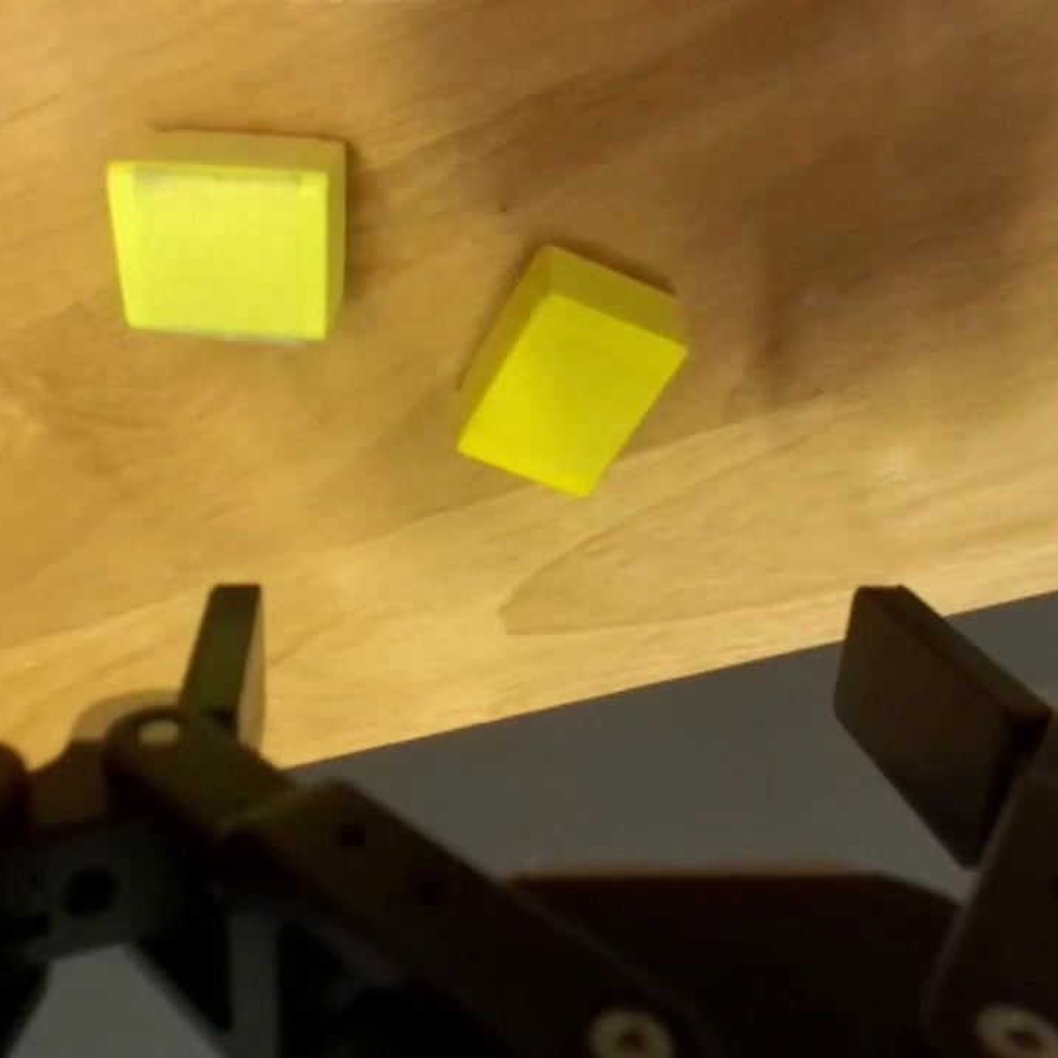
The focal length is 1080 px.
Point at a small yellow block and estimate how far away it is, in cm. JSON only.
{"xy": [584, 347], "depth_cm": 18.4}
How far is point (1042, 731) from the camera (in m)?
0.121
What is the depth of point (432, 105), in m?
0.178
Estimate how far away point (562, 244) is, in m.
0.192
